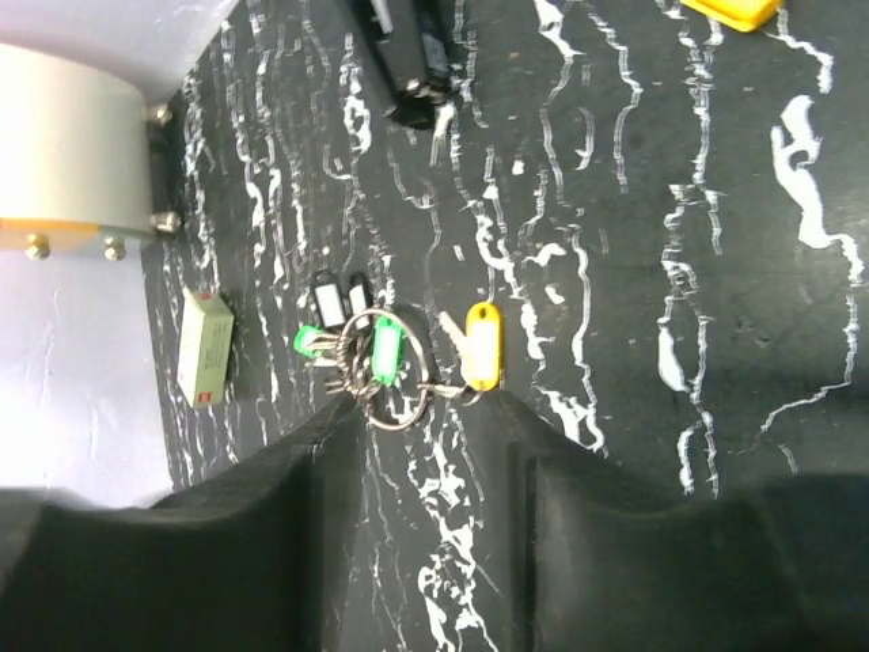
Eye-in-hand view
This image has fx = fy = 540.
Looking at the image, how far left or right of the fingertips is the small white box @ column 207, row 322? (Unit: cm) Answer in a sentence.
Seen from the wrist camera, the small white box @ column 207, row 322 is offset from the fingertips by 21.1 cm left.
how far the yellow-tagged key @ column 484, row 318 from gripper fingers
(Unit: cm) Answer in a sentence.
The straight-line distance between the gripper tips and the yellow-tagged key @ column 484, row 318 is 15.1 cm.
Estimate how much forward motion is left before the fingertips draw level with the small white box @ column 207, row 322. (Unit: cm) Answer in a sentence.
Along the gripper's pointing direction, the small white box @ column 207, row 322 lies ahead of the fingertips by 26.0 cm.
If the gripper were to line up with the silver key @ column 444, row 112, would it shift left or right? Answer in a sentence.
To reach the silver key @ column 444, row 112, the hand has to go right.
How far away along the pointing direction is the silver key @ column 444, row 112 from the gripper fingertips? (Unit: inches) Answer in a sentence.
The forward distance from the fingertips along the gripper's pointing direction to the silver key @ column 444, row 112 is 8.2 in.
